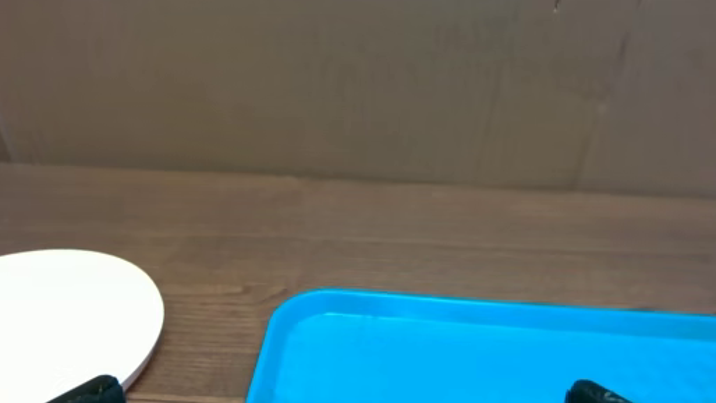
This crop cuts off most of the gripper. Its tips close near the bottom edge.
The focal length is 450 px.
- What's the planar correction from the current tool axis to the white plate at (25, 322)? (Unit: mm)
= left 239 and down 131
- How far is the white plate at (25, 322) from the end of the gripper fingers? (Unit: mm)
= 339
